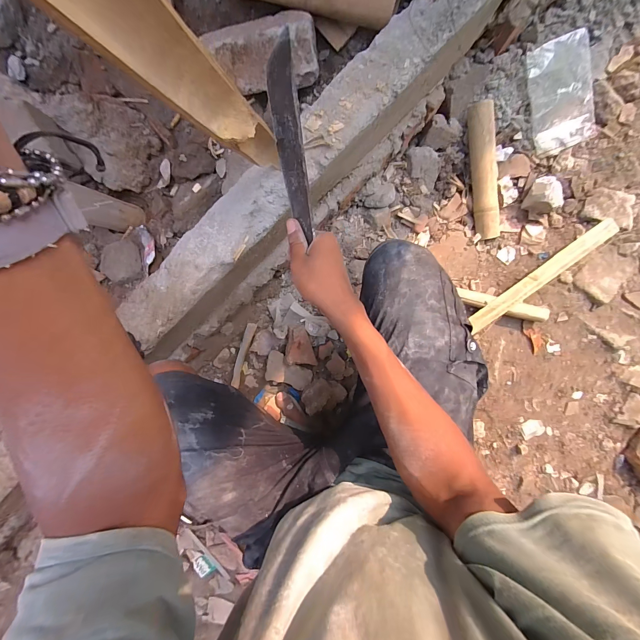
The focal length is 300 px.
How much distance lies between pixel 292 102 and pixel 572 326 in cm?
80.6

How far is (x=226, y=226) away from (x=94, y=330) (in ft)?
1.032

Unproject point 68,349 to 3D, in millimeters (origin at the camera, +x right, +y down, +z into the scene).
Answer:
(-108, 13, 130)

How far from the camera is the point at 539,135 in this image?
695 mm

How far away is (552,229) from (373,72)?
588 mm

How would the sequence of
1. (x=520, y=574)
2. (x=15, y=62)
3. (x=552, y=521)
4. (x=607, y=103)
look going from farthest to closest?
1. (x=607, y=103)
2. (x=15, y=62)
3. (x=552, y=521)
4. (x=520, y=574)

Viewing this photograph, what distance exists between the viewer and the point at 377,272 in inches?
18.61

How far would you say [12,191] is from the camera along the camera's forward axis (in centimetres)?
10.1

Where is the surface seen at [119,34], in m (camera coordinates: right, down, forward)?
(-0.098, -0.139, 0.148)

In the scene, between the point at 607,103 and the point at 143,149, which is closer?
the point at 143,149

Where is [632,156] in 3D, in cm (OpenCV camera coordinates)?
(73.9, -38.8, 71.7)

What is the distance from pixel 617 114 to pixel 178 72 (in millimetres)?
968

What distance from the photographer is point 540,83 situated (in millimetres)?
652

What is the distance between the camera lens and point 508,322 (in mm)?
725

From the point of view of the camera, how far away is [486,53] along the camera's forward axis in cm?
62.3

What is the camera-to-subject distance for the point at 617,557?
0.678 ft

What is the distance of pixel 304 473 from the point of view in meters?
0.439

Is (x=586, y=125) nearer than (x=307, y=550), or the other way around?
(x=307, y=550)

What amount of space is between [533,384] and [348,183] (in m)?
0.653

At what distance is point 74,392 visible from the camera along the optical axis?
0.458ft

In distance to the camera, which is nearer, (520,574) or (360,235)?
(520,574)

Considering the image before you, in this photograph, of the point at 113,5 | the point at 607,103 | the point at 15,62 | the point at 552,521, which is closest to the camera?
the point at 113,5

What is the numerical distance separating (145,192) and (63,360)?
0.595m
